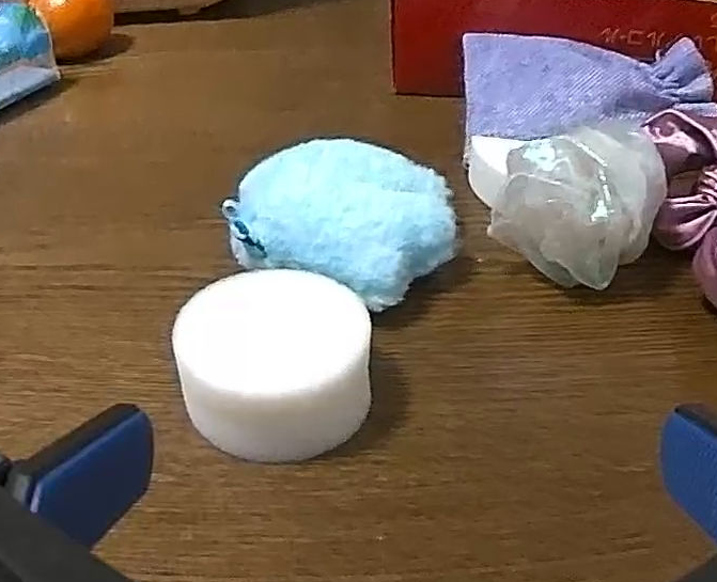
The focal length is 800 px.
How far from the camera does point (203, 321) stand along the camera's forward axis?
0.241 m

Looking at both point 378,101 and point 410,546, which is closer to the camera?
point 410,546

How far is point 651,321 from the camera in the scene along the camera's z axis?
0.936ft

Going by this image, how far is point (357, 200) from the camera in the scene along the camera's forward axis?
0.289m

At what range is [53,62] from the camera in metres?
0.468

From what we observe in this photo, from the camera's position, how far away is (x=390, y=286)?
27.7 cm

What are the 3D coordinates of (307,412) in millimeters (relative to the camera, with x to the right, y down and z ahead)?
(-15, 35, 226)

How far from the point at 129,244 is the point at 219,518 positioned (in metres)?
0.152

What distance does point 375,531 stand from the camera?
21.7 centimetres

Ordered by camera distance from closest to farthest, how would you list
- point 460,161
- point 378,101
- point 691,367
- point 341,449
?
point 341,449 < point 691,367 < point 460,161 < point 378,101

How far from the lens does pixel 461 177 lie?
0.375 m

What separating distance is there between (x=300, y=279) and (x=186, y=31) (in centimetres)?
36.4

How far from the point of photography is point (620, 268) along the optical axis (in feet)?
1.029

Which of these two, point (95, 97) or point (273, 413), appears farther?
point (95, 97)

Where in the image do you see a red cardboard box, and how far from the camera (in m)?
(640, 16), 0.402 m

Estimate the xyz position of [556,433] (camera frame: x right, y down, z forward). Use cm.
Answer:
(6.1, 4.5, 24.3)

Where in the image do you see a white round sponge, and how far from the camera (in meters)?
(274, 363), 0.226 meters

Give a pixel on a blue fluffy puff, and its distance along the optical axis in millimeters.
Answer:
[352, 219], 283 millimeters

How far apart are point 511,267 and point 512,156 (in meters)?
0.049

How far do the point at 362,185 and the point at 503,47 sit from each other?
0.156 metres

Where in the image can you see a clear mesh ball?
(576, 203)
